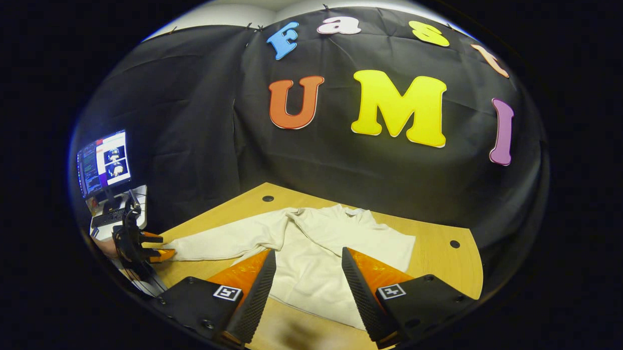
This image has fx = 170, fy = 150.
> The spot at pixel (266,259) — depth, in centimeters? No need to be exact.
around 12 centimeters
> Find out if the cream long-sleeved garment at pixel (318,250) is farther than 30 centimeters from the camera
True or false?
true
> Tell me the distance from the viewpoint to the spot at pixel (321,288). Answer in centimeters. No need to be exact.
around 28 centimeters
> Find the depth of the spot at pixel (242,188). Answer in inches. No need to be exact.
around 42 inches
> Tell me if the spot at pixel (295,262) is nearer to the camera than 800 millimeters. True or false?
true
